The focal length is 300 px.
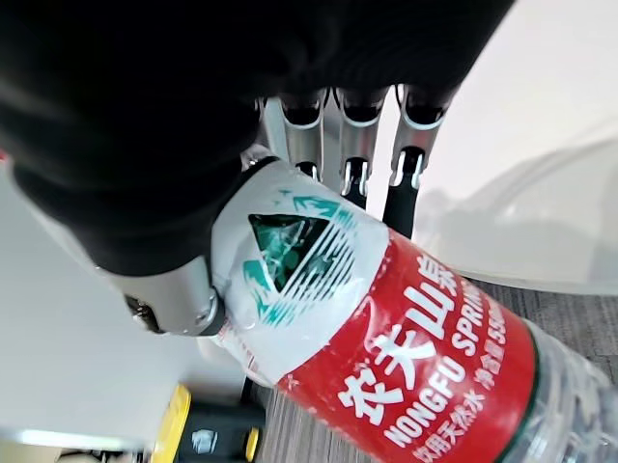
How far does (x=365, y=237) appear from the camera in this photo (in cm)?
8.1

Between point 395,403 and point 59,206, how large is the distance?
84mm

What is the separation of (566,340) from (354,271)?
0.72 metres

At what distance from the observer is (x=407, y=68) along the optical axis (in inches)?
2.43

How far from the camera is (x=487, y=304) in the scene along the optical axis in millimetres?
82

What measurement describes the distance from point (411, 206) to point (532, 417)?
0.268 ft

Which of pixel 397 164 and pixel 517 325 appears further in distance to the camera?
pixel 397 164

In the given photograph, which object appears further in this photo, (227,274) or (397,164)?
(397,164)

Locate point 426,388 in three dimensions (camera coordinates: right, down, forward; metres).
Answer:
(0.031, 0.034, 0.073)

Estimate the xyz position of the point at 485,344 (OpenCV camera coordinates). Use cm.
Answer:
(4.6, 2.4, 7.5)

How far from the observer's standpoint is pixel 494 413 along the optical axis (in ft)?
0.24

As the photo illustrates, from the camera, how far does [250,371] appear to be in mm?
94

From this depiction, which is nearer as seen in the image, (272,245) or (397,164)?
(272,245)

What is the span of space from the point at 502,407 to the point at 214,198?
0.09 m

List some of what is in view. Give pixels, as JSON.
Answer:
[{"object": "bottle", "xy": [387, 338]}]

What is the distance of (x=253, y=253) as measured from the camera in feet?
0.27

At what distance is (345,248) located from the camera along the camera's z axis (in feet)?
0.26

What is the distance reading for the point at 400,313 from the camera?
7.5 cm
